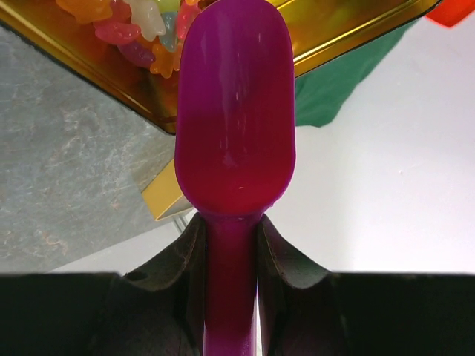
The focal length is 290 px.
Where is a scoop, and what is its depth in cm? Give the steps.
Location: (234, 151)
Endpoints: (177, 178), (290, 178)
Size in the image = 290 - 177 = 113 px
Physical size ≈ 4.4 cm
Distance from the camera = focal length · physical size / size in the image = 290 · 4.4 / 113 = 11.3 cm
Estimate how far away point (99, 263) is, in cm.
67.2
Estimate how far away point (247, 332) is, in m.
0.119
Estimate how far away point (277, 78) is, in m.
0.109
